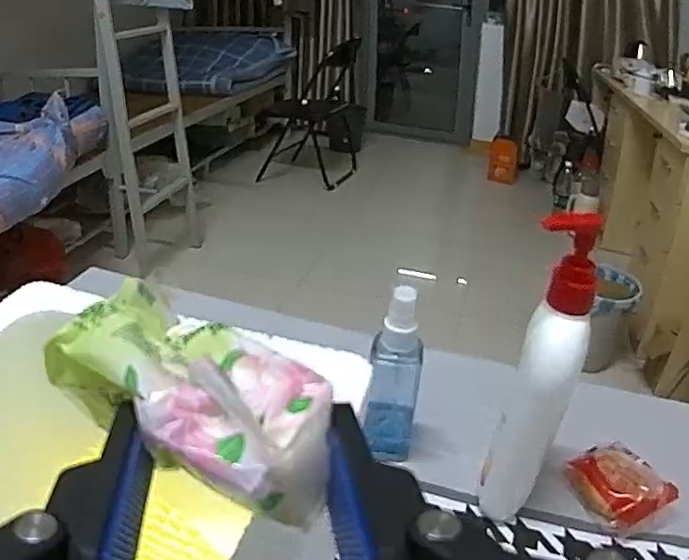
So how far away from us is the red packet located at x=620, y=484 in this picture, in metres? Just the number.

0.35

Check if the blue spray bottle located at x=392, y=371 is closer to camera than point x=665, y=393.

Yep

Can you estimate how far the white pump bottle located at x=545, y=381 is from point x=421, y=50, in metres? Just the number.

3.76

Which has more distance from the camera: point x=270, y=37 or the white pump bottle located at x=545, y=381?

point x=270, y=37

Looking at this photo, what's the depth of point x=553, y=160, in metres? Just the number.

3.14

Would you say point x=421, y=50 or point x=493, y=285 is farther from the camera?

point x=421, y=50

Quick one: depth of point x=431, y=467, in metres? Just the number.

0.39

